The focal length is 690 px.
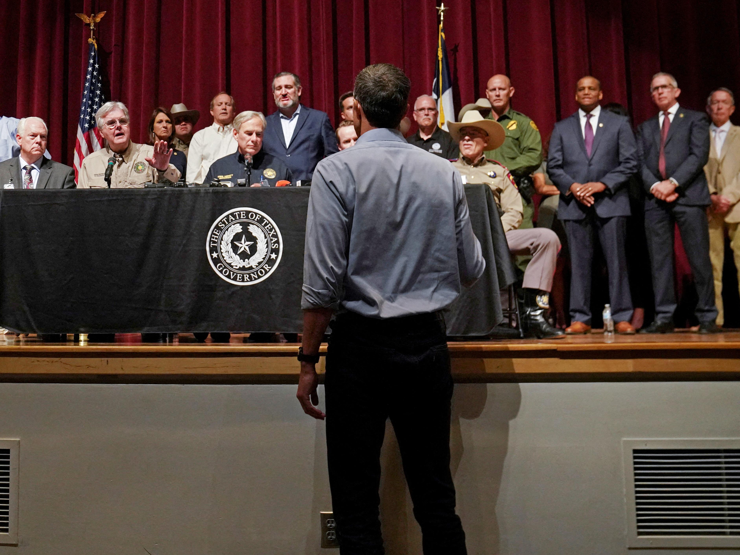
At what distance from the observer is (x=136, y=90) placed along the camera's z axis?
6.05 metres

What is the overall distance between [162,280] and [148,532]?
1005mm

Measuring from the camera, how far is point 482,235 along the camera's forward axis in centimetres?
294

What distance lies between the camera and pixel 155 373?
8.35 feet

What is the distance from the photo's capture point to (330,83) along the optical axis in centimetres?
589

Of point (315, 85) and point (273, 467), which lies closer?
point (273, 467)

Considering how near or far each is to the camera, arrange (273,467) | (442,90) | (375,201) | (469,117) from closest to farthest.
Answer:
(375,201), (273,467), (469,117), (442,90)

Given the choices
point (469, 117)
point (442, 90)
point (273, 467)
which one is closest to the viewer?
point (273, 467)

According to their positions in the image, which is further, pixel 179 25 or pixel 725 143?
pixel 179 25

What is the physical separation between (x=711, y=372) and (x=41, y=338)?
9.25ft

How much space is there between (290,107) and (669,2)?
135 inches

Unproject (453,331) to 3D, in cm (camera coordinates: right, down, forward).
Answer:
(35, 23, 290)

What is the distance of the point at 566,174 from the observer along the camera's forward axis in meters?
4.55

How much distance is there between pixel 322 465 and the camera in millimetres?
2480

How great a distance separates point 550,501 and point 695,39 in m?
4.73

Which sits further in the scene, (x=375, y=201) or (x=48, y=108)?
(x=48, y=108)

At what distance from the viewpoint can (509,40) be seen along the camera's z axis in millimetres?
5893

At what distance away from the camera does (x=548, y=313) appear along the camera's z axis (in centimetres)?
445

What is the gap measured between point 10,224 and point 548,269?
2.66 metres

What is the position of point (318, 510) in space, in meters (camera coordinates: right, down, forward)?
(-0.19, 0.84, 2.46)

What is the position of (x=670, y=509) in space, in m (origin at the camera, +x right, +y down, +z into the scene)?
(1.07, 0.82, 2.47)

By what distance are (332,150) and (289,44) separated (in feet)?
5.57

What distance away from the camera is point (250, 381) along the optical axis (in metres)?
2.55
